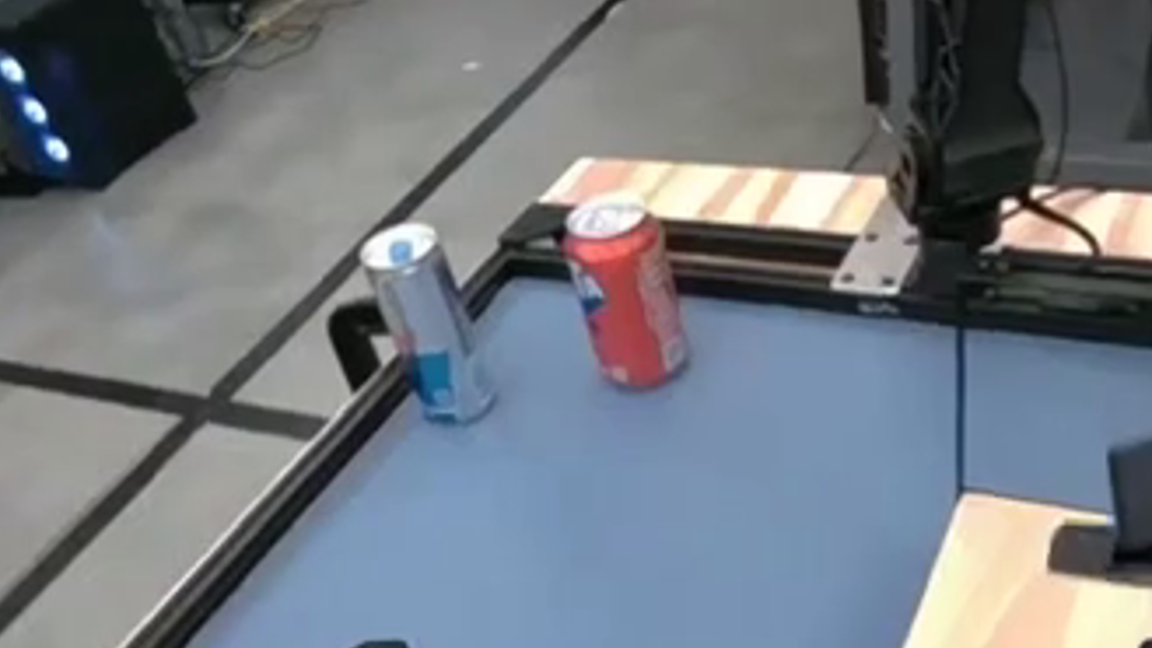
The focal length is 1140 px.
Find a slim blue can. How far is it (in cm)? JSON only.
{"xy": [404, 260], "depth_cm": 74.1}
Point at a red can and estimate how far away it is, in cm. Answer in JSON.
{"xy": [614, 236], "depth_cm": 74.7}
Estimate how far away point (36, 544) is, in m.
2.25
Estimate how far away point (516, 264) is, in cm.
95.1
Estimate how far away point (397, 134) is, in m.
3.46
